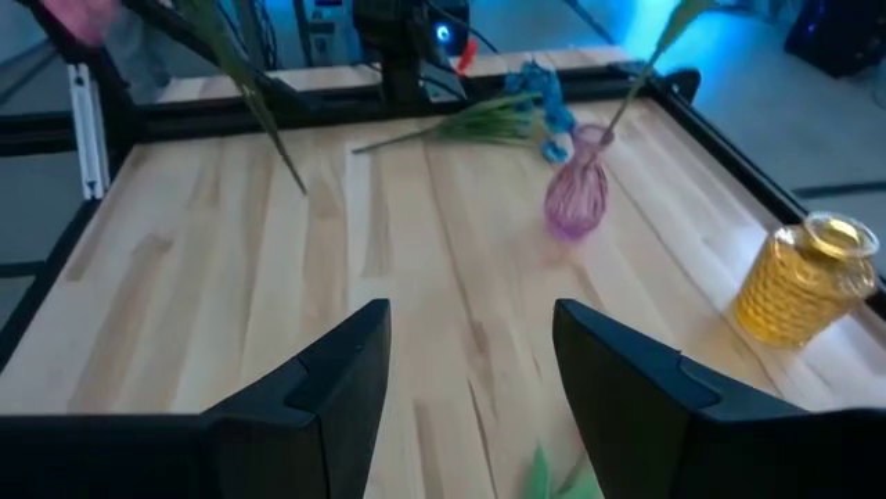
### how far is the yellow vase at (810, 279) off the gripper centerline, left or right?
25.1 cm to the right.

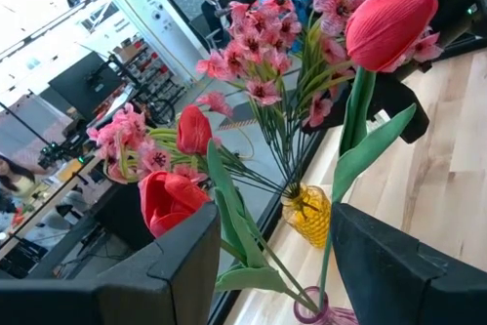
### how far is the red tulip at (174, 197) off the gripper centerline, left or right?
4.1 cm to the left.

